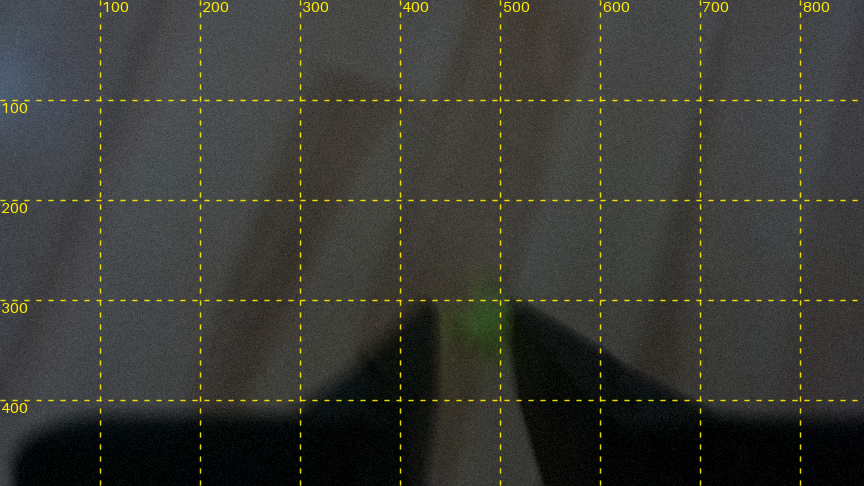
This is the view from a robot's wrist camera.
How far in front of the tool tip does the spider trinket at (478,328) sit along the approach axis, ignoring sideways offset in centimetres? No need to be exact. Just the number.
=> 3
